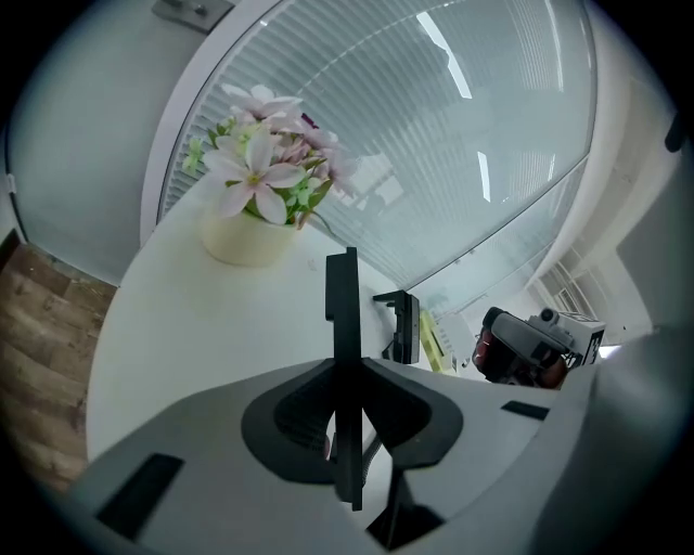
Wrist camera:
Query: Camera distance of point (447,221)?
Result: about 57.3 centimetres
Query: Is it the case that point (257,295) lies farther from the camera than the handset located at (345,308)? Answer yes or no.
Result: yes
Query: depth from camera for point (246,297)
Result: about 18.9 centimetres
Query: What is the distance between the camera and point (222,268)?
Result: about 18.1 centimetres
